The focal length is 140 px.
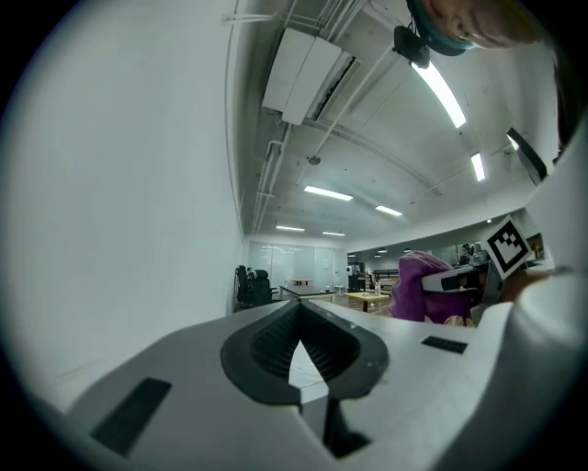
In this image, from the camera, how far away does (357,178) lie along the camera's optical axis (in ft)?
11.424

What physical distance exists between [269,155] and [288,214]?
401.3 centimetres

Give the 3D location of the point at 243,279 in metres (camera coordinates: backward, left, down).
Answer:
(-3.414, 1.407, 1.224)

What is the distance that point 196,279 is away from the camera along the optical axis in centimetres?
72.1

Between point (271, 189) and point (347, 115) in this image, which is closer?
point (347, 115)

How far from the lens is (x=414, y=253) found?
22.2cm

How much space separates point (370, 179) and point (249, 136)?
3227 millimetres

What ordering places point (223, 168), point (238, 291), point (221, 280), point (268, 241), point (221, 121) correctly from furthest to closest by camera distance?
point (268, 241) > point (238, 291) > point (221, 280) > point (223, 168) > point (221, 121)

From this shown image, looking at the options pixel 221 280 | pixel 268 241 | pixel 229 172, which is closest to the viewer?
pixel 229 172

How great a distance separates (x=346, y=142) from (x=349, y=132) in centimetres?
24.4

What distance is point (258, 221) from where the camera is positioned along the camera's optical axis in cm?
453.8

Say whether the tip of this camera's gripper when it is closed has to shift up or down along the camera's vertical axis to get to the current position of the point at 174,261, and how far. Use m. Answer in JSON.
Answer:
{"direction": "down", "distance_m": 0.067}

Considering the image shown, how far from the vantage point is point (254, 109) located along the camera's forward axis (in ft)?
4.917

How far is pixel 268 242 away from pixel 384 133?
16.373ft

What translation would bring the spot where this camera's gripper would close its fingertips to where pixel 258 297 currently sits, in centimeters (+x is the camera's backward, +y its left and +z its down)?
(-195.7, 61.6, 99.0)

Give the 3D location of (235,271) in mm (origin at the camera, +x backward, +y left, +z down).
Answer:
(-3544, 1666, 1072)

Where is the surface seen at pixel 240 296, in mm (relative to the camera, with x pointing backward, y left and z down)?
(-3228, 1441, 1641)

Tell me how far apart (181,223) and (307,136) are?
2707mm

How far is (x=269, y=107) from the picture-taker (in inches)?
47.90

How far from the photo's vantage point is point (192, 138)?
0.440m

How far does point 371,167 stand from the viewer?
302.5 centimetres

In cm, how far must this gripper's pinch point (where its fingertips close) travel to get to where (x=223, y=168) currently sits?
132.3

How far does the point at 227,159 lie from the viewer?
1120 mm

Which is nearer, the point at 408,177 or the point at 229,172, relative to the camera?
the point at 229,172

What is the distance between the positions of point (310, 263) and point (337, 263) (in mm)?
1170

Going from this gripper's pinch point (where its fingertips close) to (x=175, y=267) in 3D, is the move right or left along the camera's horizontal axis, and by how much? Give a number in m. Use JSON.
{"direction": "left", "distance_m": 0.521}

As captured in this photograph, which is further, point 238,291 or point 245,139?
point 238,291
